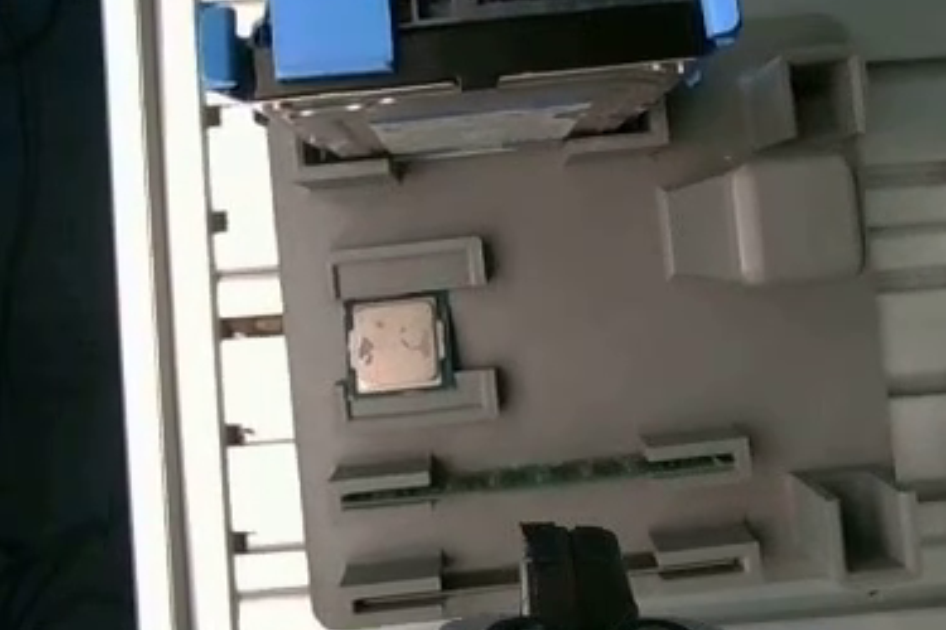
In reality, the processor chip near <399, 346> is 3.9 centimetres wide.
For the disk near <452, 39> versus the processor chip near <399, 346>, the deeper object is the processor chip.
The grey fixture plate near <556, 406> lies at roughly 36.4 centimetres from the camera.
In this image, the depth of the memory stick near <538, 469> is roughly 36.0 centimetres.
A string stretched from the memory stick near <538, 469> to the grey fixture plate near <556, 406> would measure 2.3 centimetres.
